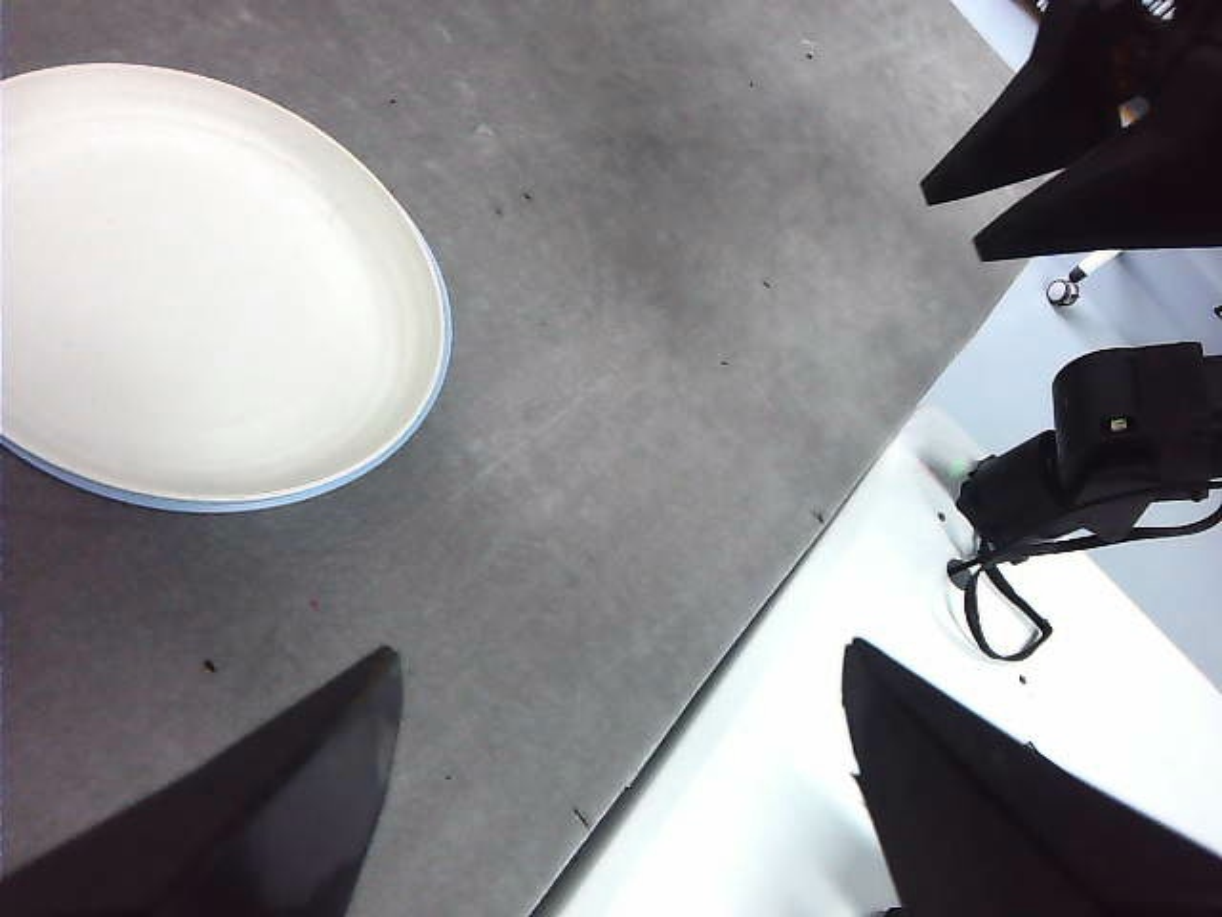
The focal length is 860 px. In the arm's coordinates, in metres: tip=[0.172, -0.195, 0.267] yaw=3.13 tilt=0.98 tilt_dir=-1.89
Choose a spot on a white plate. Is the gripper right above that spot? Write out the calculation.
White plate: pixel (226, 314)
Spot straight below the gripper: (354, 870)
Gap right in the picture ~ -0.090 m
Gap up in the picture ~ 0.203 m
Picture right, in the arm's axes = (cos(yaw), sin(yaw)) = (cos(3.13), sin(3.13)) = (-1.000, 0.012)
Picture up, in the arm's axes = (-sin(yaw), cos(yaw)) = (-0.012, -1.000)
Move = gap right * picture right + gap up * picture up = -0.090 * (-1.000, 0.012) + 0.203 * (-0.012, -1.000) = (0.088, -0.204) m
Goal = tip + move = (0.172, -0.195) + (0.088, -0.204) = (0.260, -0.399) m
Length of the move = sqrt(0.088**2 + (-0.204)**2) = 0.222 m
Lined up (within 0.02 m)? 0.222 >= 0.02, so no
